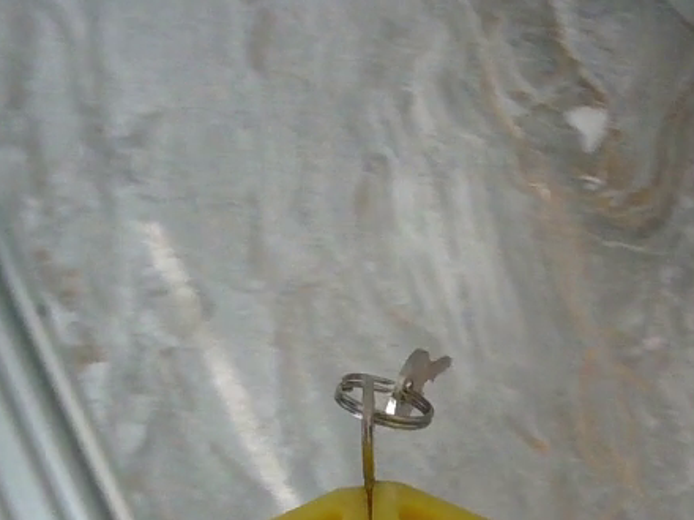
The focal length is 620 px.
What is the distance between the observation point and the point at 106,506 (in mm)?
322

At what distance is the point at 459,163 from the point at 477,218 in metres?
0.028

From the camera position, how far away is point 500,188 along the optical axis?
29.3cm

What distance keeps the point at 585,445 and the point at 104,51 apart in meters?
0.320

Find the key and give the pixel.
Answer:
(410, 378)

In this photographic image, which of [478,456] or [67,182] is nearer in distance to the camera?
[478,456]

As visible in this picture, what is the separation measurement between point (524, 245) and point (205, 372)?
0.171 meters

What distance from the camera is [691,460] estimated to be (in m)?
0.267

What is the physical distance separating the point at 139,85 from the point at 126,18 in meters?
0.039

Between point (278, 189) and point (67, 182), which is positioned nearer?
point (278, 189)

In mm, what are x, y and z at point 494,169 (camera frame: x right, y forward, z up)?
(71, 294, 43)

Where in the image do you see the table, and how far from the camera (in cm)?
[251,144], 32.0 cm

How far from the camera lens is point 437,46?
0.999ft

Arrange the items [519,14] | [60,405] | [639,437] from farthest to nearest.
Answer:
1. [60,405]
2. [519,14]
3. [639,437]

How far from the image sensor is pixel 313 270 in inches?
12.16

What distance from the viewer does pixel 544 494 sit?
0.915ft

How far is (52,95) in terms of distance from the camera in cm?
34.6

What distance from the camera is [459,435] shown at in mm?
289

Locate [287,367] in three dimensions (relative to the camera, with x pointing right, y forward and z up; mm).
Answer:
(-30, 308, -54)
